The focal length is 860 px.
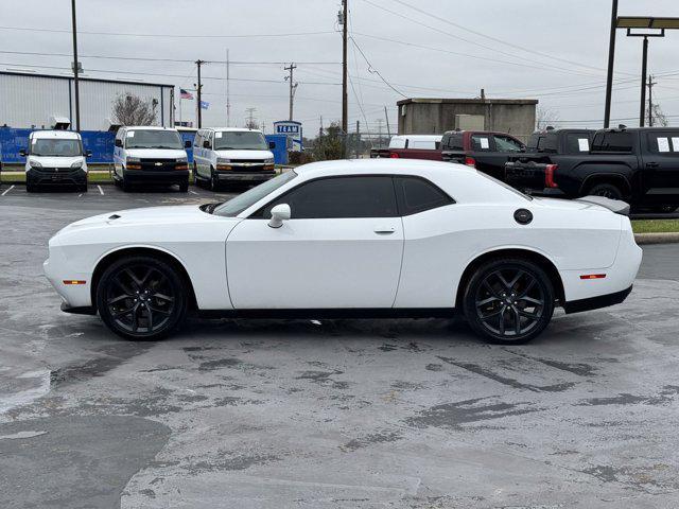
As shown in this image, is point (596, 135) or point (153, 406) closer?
point (153, 406)

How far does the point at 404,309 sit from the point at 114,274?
2.40 metres

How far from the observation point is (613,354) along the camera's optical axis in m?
6.98

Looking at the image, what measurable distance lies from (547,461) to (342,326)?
353 cm

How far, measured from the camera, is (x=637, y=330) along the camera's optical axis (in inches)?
308

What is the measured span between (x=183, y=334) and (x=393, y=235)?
2037 mm

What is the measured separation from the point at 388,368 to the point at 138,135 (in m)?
23.6

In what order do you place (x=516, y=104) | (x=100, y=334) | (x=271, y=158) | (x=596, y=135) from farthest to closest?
(x=516, y=104)
(x=271, y=158)
(x=596, y=135)
(x=100, y=334)

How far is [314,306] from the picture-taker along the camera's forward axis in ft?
23.1

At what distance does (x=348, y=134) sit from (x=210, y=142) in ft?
29.4

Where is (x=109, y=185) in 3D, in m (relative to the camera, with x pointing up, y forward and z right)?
(2.63, 32.56, -8.69)

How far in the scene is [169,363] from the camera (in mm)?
6512

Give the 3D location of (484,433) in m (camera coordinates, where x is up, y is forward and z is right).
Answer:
(-1.03, 4.97, 0.84)

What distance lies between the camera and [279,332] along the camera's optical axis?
298 inches

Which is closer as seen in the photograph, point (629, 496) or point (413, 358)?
point (629, 496)

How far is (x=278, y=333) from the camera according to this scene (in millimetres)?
7535

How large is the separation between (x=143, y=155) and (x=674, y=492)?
2518 cm

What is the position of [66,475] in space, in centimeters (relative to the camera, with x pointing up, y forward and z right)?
(-110, 427, -135)

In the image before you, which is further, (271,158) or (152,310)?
(271,158)

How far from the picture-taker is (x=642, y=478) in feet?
14.1

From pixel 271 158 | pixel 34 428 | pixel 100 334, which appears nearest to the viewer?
pixel 34 428

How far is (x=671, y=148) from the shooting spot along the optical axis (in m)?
16.6

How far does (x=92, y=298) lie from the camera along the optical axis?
23.4 ft
